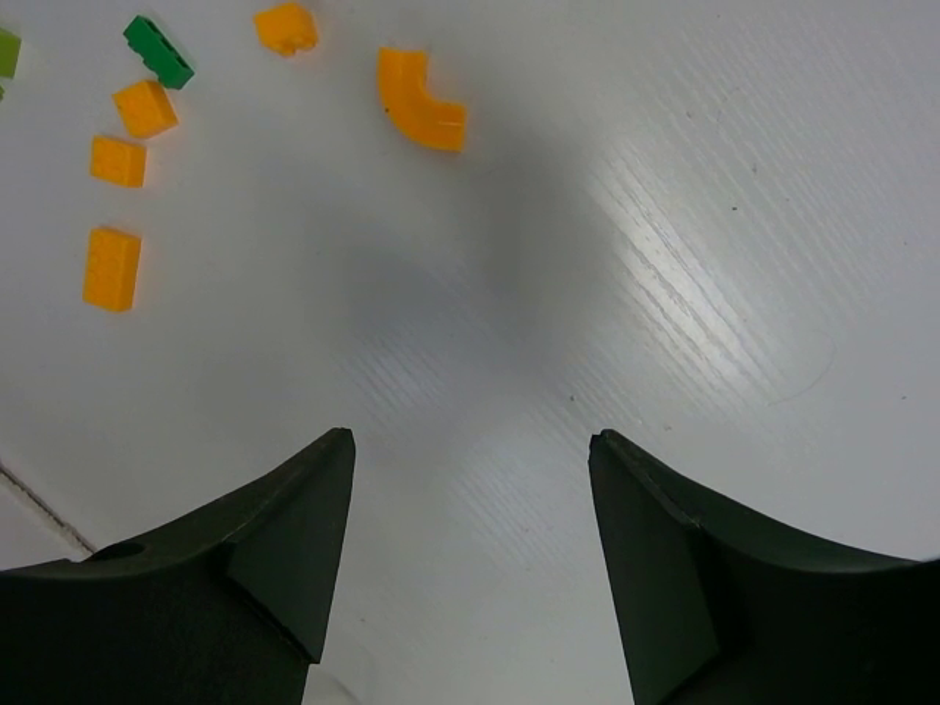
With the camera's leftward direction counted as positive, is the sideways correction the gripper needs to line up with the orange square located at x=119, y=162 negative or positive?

Positive

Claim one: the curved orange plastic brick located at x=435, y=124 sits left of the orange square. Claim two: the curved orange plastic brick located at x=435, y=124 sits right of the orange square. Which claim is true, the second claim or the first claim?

The second claim

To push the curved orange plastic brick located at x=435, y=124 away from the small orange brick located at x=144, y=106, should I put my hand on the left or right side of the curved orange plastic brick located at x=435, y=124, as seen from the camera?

Left

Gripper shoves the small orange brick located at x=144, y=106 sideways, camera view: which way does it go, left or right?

Left

